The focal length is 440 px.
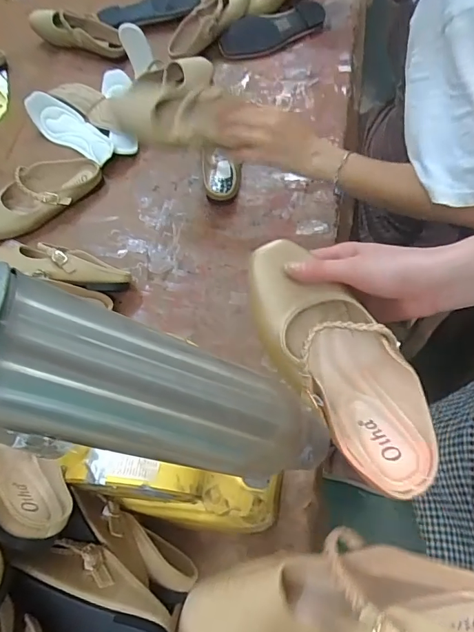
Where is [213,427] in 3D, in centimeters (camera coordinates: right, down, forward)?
(-1.1, 5.2, 20.3)

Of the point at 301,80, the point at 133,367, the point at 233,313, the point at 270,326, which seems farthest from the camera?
the point at 301,80

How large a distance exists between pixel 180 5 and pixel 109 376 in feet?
3.180

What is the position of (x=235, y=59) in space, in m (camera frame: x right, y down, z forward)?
(-0.002, -0.505, 0.864)

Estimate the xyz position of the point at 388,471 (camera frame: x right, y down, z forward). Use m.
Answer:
(0.111, 0.114, 0.321)

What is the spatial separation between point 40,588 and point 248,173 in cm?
61.5

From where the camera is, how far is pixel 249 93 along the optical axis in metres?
0.820

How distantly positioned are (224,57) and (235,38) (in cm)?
5.2

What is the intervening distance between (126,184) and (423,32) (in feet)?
1.561

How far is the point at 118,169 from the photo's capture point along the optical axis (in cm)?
74.2

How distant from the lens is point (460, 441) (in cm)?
54.1

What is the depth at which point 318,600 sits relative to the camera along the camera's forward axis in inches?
13.02

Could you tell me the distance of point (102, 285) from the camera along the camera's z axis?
24.01 inches

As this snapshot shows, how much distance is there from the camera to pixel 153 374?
0.186 m

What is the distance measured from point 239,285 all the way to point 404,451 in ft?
1.262

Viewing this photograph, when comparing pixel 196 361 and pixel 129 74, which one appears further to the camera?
pixel 129 74

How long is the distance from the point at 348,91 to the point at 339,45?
13.0 cm

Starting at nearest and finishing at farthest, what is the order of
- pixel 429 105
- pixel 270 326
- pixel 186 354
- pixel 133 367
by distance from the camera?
pixel 133 367 → pixel 186 354 → pixel 270 326 → pixel 429 105

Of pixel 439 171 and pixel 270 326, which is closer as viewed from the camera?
pixel 270 326

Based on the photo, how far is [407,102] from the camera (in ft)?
1.717

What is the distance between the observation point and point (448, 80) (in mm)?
468

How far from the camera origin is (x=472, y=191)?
505mm

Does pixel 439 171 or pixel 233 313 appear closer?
pixel 439 171
